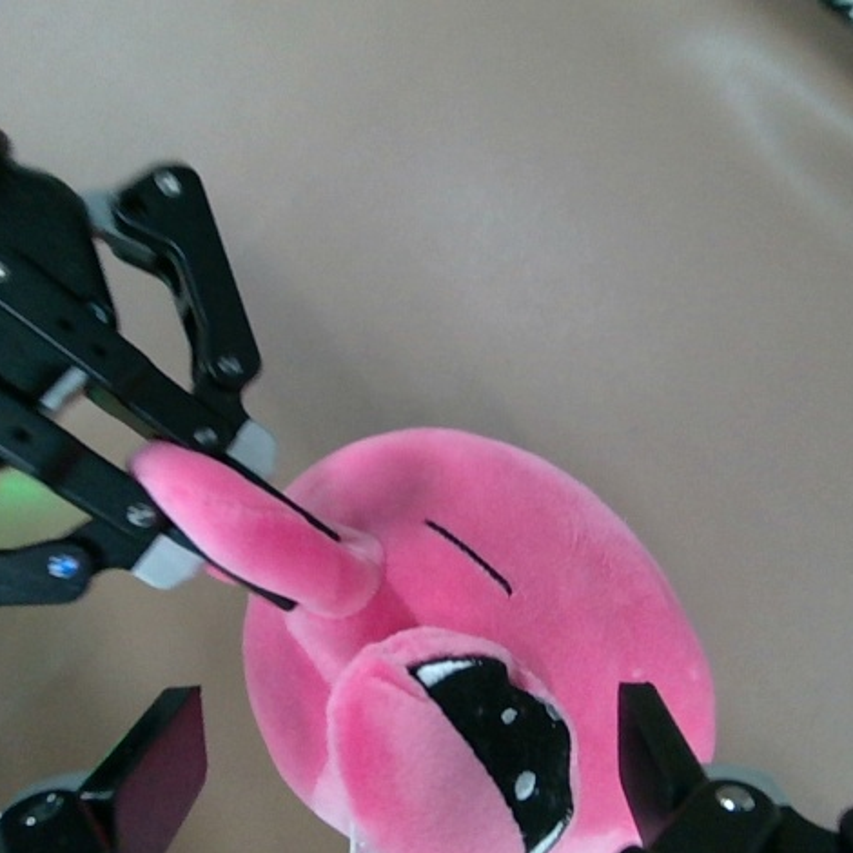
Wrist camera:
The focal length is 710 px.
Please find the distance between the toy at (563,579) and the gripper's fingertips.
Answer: I'd put it at 64 mm.
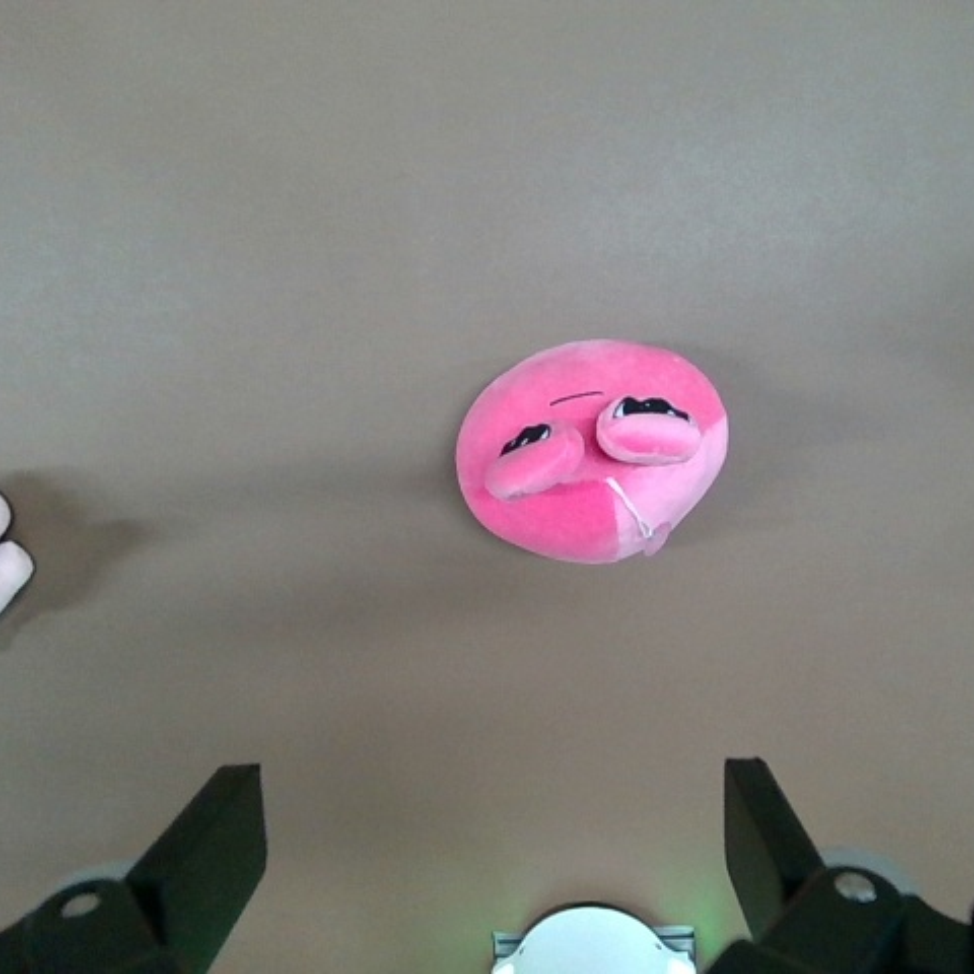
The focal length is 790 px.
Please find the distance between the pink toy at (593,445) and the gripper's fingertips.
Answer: I'd put it at 320 mm.
